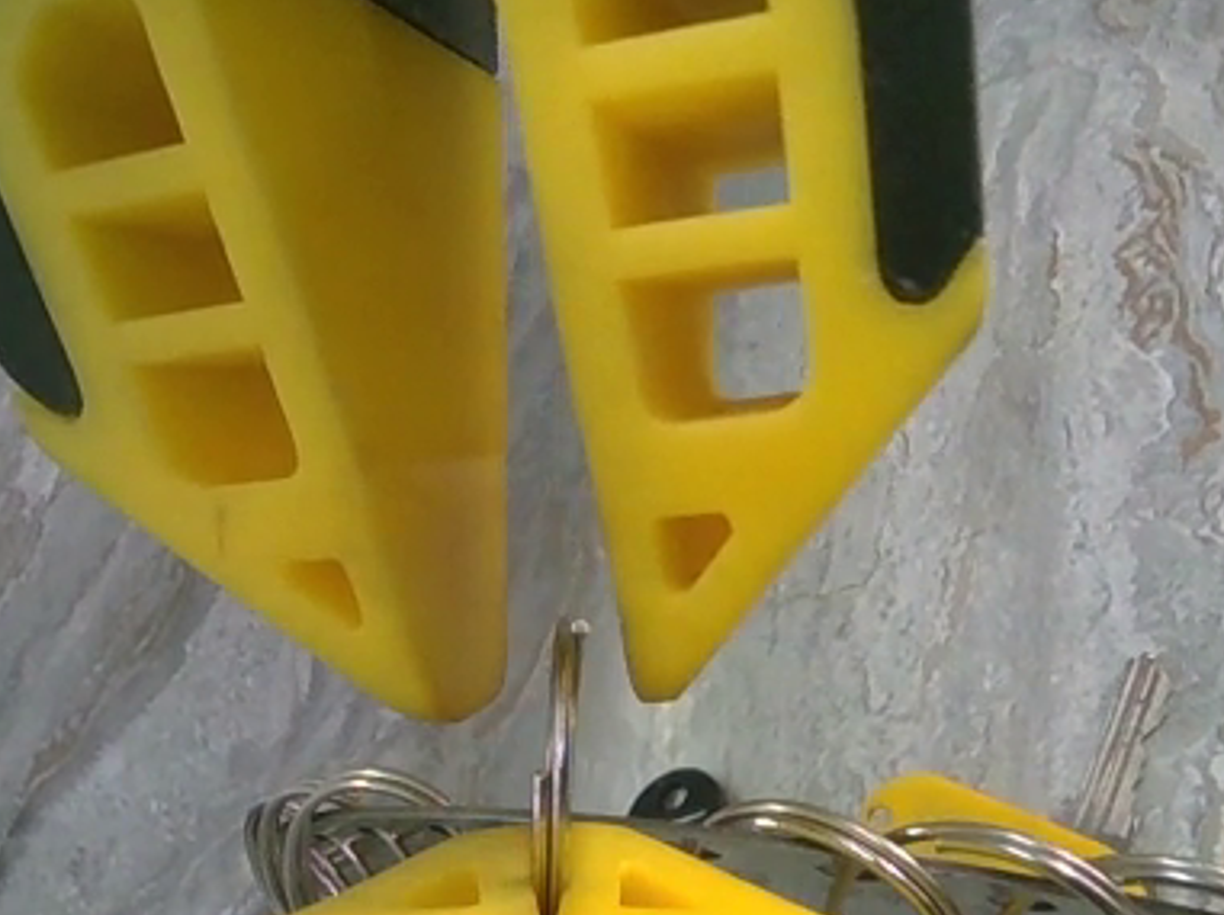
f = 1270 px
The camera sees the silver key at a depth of eight inches.
